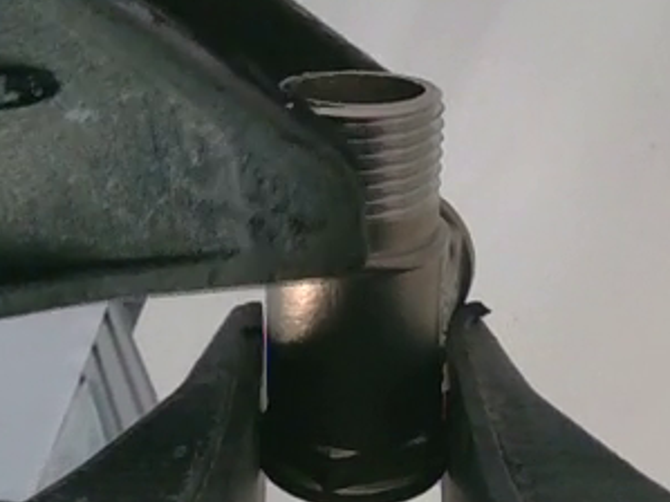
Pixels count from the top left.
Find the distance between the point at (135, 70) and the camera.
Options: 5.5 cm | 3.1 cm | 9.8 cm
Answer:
9.8 cm
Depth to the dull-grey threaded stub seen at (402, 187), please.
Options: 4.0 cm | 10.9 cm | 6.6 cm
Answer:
10.9 cm
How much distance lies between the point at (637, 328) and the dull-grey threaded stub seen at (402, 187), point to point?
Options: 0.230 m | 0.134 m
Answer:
0.230 m
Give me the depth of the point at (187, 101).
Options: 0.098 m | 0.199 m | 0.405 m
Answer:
0.098 m
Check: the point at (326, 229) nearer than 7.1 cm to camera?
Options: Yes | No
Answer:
No
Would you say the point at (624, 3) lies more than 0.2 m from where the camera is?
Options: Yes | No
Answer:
Yes
